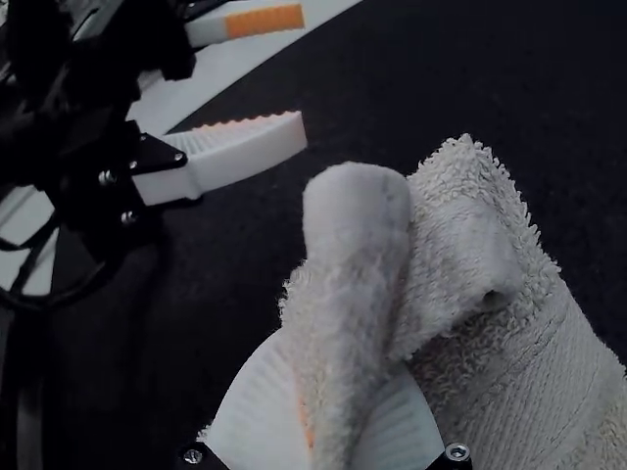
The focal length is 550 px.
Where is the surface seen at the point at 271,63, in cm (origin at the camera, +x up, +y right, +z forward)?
(15.7, -4.2, 44.3)

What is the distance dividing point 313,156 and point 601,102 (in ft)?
0.589

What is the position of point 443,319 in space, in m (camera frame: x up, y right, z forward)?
(-0.017, 0.028, 0.123)

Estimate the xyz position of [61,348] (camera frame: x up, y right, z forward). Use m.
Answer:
(-0.079, -0.200, 0.366)

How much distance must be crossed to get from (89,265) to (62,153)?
261 mm

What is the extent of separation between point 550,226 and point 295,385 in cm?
15.1

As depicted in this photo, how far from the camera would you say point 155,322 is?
0.320 metres

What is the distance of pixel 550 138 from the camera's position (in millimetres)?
243

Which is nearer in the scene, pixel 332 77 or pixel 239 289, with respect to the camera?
pixel 239 289

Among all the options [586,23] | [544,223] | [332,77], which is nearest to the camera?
[544,223]

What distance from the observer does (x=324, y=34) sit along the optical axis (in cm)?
42.6

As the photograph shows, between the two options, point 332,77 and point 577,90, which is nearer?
point 577,90

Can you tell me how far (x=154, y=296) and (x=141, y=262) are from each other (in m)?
0.041

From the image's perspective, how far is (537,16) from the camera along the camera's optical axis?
0.303 metres

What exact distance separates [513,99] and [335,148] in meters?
0.113

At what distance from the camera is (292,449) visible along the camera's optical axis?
0.337 feet

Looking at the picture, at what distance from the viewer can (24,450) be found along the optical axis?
0.301 meters

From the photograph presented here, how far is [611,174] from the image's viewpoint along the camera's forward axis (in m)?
0.212

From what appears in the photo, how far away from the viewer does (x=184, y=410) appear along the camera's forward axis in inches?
10.45

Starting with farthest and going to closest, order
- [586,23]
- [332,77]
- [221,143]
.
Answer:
[332,77] > [586,23] > [221,143]

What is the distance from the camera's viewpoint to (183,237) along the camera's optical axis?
0.355 m

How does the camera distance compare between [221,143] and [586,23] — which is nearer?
[221,143]

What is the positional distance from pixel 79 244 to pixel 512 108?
36.4 cm
